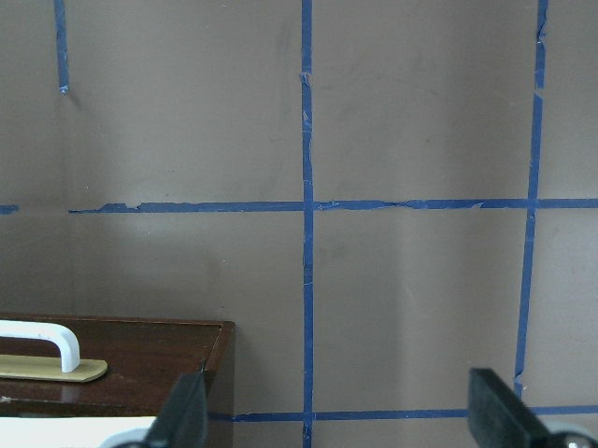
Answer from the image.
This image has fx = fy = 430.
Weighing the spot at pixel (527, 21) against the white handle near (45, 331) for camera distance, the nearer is the white handle near (45, 331).
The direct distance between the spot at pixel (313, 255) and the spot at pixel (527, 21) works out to 322 millimeters.
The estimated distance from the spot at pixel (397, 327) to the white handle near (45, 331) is 335 millimeters.
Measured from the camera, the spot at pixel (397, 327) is 475 millimeters away.
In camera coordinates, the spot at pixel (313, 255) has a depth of 462 millimeters.
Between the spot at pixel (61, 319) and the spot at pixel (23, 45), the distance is 280 millimeters.
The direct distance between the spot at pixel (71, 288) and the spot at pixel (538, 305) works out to 508 millimeters.
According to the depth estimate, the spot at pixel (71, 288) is 461 millimeters from the camera.
